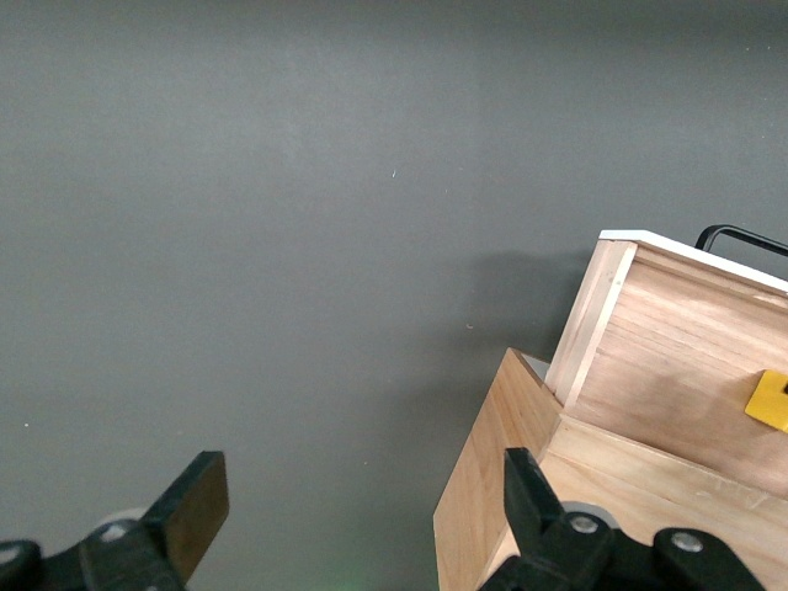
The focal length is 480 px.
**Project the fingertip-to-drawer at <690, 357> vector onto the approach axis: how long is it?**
30.6 cm

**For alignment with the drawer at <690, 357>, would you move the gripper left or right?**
right

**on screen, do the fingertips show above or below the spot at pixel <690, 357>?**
below

